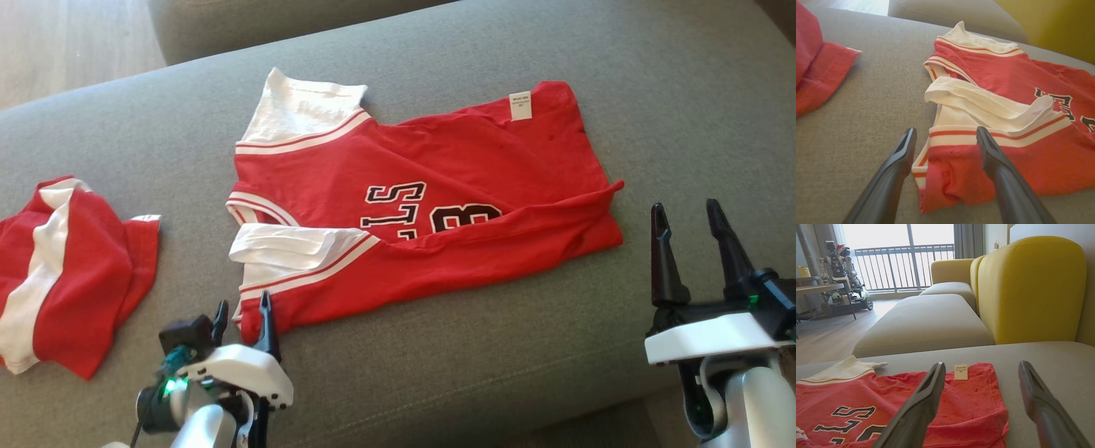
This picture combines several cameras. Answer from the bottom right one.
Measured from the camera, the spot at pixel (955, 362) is 0.430 metres away.
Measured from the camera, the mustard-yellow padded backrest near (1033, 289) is 0.580 metres away.
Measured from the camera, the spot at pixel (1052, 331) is 0.613 metres away.
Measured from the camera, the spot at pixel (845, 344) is 1.731 metres away.
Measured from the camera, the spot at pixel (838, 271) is 2.711 metres away.
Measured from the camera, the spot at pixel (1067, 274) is 0.534 metres away.
